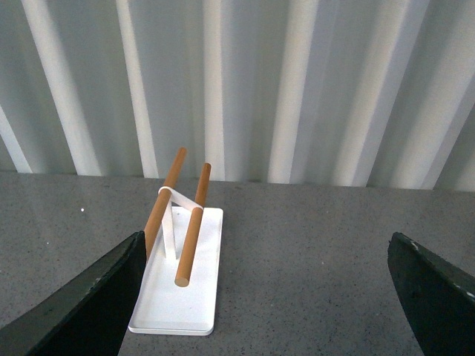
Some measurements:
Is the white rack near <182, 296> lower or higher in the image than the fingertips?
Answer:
The white rack near <182, 296> is lower in the image.
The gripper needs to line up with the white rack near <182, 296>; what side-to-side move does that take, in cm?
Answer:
8.6 centimeters left, more or less.
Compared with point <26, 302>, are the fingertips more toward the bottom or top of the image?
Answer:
The fingertips are nearer the top of the image than point <26, 302>.
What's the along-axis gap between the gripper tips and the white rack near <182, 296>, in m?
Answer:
0.202 meters or so.
